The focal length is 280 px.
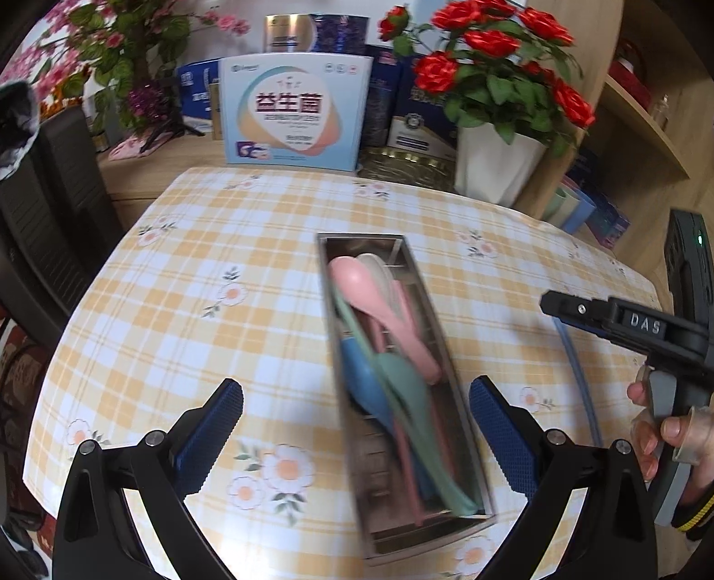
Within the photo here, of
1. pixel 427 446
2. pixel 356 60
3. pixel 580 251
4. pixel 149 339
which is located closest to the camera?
pixel 427 446

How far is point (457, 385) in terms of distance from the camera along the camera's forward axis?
200 mm

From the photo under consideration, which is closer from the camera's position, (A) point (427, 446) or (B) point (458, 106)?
(A) point (427, 446)

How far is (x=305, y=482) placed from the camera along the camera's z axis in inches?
6.71

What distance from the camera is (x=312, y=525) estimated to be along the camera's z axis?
0.486ft

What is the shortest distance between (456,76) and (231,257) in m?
0.38

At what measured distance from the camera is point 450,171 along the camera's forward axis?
607 millimetres

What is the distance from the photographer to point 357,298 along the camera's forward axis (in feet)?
0.85

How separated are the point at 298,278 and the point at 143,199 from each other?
1.524 feet

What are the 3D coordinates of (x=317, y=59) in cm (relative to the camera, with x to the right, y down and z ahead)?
(-6.6, -39.3, 35.5)

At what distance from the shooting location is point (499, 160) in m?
0.40

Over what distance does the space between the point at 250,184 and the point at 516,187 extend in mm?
471

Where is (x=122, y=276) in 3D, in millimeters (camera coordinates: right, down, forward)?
(-294, -20, 262)

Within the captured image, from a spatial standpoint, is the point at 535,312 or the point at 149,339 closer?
the point at 149,339

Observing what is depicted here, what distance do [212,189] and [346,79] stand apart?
11.57 inches

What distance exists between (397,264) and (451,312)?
80mm

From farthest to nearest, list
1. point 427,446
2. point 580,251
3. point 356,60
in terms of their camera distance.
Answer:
point 580,251 > point 356,60 > point 427,446

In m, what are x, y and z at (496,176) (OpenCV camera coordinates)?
(0.246, -0.203, 0.425)

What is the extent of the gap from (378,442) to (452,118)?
16.63 inches

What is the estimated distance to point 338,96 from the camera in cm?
41.1

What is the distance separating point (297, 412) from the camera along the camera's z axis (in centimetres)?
20.6

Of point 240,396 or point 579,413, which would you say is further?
point 579,413

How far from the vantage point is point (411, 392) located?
0.19m
